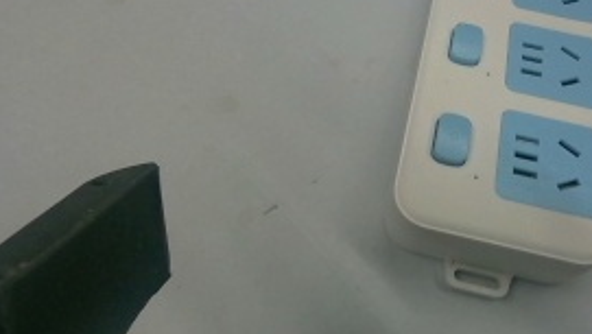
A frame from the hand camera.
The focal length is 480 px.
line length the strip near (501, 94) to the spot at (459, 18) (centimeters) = 3.8
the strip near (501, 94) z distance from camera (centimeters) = 16.0
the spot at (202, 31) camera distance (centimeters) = 21.8
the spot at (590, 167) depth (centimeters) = 14.5
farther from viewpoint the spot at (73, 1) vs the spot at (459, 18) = spot at (73, 1)
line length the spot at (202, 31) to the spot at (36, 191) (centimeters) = 9.3
